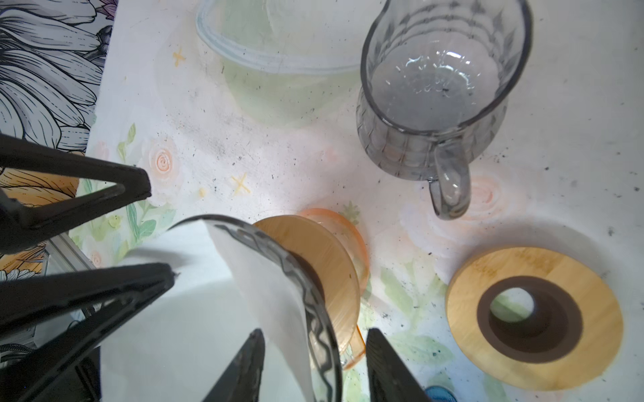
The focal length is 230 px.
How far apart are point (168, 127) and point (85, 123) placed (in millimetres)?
253

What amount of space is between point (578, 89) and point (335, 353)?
24.3 cm

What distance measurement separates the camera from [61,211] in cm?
12.2

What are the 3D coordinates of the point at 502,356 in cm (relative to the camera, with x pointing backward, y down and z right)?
(-16.9, 10.1, 14.1)

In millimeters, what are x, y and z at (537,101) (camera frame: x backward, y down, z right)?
(-173, -81, 171)

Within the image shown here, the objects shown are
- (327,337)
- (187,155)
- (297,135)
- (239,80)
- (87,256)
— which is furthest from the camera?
(87,256)

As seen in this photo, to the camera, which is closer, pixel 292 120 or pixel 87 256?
pixel 292 120

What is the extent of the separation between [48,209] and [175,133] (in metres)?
0.220

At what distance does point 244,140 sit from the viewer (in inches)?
10.71

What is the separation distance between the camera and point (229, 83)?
0.899ft

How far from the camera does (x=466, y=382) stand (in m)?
0.204

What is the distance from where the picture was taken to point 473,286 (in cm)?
17.4

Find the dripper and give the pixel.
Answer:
(299,278)

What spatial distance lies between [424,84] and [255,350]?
0.227m

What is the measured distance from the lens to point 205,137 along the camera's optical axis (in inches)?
11.56

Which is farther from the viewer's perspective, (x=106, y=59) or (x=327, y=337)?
(x=106, y=59)

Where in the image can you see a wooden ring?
[463,306]

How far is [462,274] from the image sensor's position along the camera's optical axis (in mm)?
176

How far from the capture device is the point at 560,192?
17.2cm
